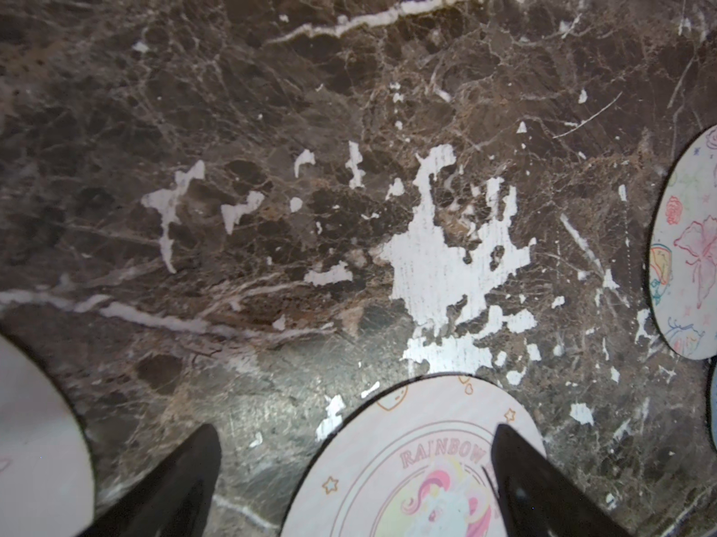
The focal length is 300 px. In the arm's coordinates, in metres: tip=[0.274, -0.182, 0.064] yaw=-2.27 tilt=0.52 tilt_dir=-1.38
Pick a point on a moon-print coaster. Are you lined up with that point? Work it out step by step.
Moon-print coaster: at (395, 481)
Where the gripper would land: (316, 370)
Offset right in the image: about 0.043 m
Offset up in the image: about -0.064 m
Image right, in the arm's axes = (cos(yaw), sin(yaw)) = (cos(-2.27), sin(-2.27)) = (-0.644, -0.765)
Image up, in the arm's axes = (-sin(yaw), cos(yaw)) = (0.765, -0.644)
Move = offset right * image right + offset up * image up = 0.043 * (-0.644, -0.765) + (-0.064) * (0.765, -0.644) = (-0.077, 0.008) m
New position = tip + move = (0.274, -0.182) + (-0.077, 0.008) = (0.197, -0.174) m
Length of the move = sqrt((-0.077)^2 + 0.008^2) = 0.077 m
Lined up (within 0.02 m)? 0.077 >= 0.02, so no
